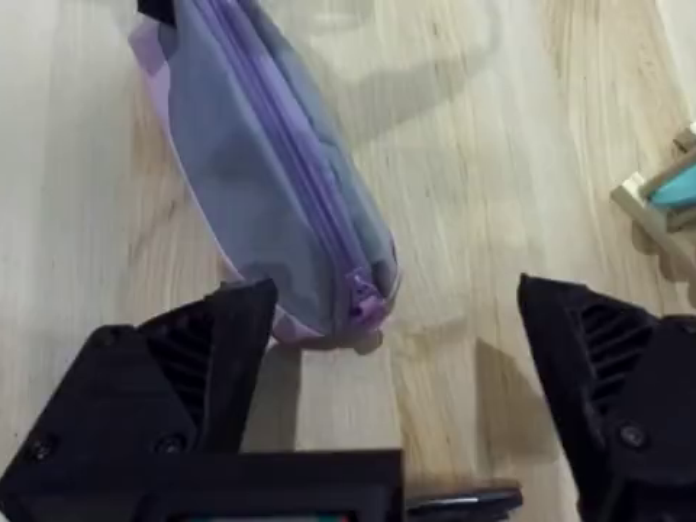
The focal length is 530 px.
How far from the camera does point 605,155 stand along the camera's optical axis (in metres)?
0.336

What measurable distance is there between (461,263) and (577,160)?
0.359 ft

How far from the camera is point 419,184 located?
0.322 m

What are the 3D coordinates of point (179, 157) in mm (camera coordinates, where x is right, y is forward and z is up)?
(-86, 281, 54)

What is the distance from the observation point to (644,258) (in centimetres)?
31.7

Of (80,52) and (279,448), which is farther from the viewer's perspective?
(80,52)

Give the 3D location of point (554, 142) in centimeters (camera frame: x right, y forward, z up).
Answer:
(13.6, 33.7, 7.8)

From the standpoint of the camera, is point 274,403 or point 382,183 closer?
point 274,403

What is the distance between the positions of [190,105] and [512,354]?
0.213 metres

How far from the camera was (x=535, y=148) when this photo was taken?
0.335 m

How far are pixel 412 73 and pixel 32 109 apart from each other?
22.7 centimetres

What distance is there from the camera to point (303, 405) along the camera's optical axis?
0.283 m

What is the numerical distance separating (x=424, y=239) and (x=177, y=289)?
0.461ft

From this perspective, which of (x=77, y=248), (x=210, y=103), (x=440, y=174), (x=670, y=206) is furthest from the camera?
(x=440, y=174)

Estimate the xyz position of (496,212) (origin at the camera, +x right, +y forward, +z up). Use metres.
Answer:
(0.092, 0.320, 0.030)

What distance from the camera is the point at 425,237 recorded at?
12.33 inches

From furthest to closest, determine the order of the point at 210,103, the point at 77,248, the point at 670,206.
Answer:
the point at 77,248, the point at 670,206, the point at 210,103

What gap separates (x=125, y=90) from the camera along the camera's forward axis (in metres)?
0.327

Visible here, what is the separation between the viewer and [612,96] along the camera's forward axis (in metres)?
0.350

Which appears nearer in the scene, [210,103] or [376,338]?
[210,103]

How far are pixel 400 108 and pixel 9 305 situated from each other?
0.802 feet

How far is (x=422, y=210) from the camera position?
31.8 centimetres

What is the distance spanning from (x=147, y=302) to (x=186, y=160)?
7.9cm
